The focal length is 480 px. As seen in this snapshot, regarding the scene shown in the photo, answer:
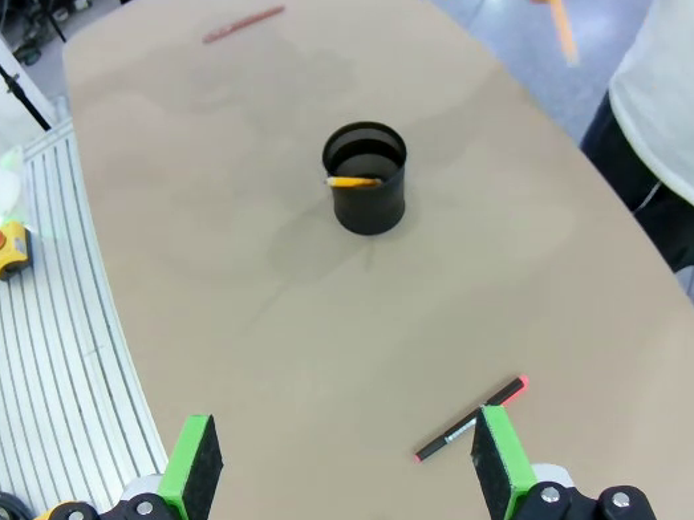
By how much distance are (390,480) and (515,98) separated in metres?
0.500

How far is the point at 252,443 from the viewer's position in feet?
1.489

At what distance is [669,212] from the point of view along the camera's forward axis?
71.4 cm

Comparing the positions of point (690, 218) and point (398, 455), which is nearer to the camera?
point (398, 455)

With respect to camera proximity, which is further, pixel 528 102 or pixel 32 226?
pixel 32 226

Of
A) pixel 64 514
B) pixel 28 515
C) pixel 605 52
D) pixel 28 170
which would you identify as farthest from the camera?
pixel 605 52

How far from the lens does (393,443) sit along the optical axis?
44.2cm

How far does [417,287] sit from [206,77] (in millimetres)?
448

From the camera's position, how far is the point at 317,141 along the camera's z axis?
0.597m

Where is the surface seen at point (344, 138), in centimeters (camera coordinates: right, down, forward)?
(-0.2, -12.5, 48.7)

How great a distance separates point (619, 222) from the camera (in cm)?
51.5

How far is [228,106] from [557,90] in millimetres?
1659

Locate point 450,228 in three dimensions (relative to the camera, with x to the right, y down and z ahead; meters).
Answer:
(0.116, -0.035, 0.531)

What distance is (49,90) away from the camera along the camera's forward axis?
2142 mm

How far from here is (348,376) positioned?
474 mm

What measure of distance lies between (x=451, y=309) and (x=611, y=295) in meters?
0.186

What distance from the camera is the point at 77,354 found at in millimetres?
655

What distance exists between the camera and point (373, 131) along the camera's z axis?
0.487 metres

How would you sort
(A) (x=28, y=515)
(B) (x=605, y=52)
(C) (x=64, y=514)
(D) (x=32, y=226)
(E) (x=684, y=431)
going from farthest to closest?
1. (B) (x=605, y=52)
2. (D) (x=32, y=226)
3. (A) (x=28, y=515)
4. (E) (x=684, y=431)
5. (C) (x=64, y=514)

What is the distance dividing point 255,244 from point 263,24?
15.78 inches

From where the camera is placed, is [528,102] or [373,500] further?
[528,102]

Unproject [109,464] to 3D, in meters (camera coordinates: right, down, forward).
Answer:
(-0.339, 0.288, 0.584)

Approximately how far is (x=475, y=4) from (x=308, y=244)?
6.900ft
